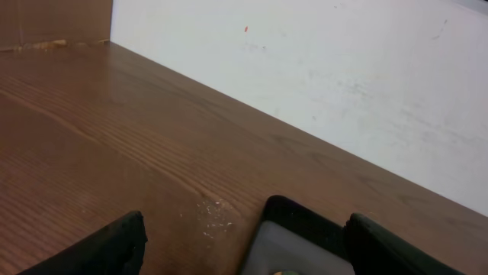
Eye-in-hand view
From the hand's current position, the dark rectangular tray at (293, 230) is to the right.
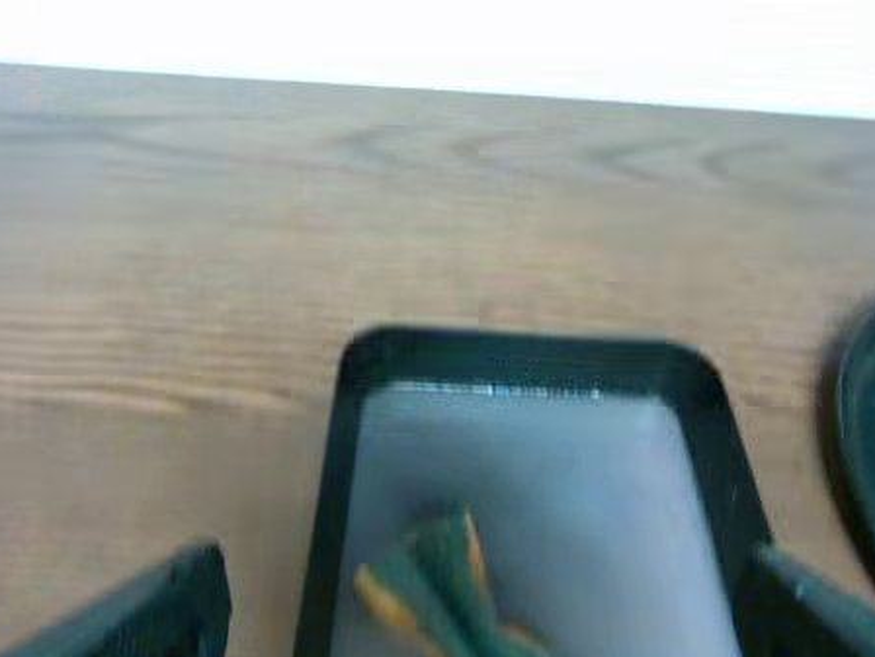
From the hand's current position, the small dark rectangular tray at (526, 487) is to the right.
